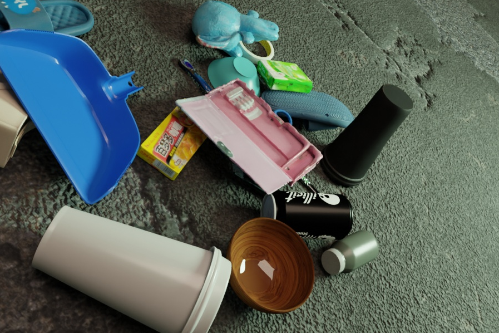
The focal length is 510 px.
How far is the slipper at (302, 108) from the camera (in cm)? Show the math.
Edges: (262, 93), (353, 118)
Physical span across the line of sight ~ 20.3 cm
Span in the image = sqrt((353 - 262)**2 + (118 - 93)**2) = 94 px
Distance from the camera = focal length * physical span / span in the image = 510 * 20.3 / 94 = 110.1 cm
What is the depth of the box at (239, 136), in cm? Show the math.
Edges: (208, 93), (299, 179)
Physical span across the line of sight ~ 22.3 cm
Span in the image = sqrt((299 - 208)**2 + (179 - 93)**2) = 125 px
Distance from the camera = focal length * physical span / span in the image = 510 * 22.3 / 125 = 91.0 cm
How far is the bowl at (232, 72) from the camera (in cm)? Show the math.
Edges: (207, 71), (259, 80)
Physical span across the line of sight ~ 10.8 cm
Span in the image = sqrt((259 - 207)**2 + (80 - 71)**2) = 53 px
Distance from the camera = focal length * physical span / span in the image = 510 * 10.8 / 53 = 103.9 cm
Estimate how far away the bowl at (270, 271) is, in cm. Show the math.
Edges: (269, 218), (269, 313)
Physical span across the line of sight ~ 14.6 cm
Span in the image = 313 - 218 = 95 px
Distance from the camera = focal length * physical span / span in the image = 510 * 14.6 / 95 = 78.4 cm
